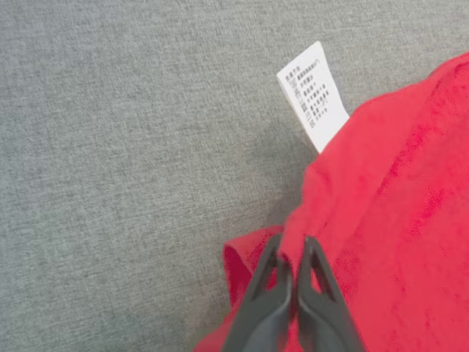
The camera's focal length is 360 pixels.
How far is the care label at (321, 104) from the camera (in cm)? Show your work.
Physical span ~ 3.2 cm
Opposite edges: (296, 57), (336, 132)
Span in the image = sqrt((336 - 296)**2 + (132 - 57)**2) = 85 px
Distance from the camera = focal length * physical span / span in the image = 360 * 3.2 / 85 = 13.6 cm
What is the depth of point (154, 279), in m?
0.15
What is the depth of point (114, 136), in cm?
15.3
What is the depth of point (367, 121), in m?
0.16
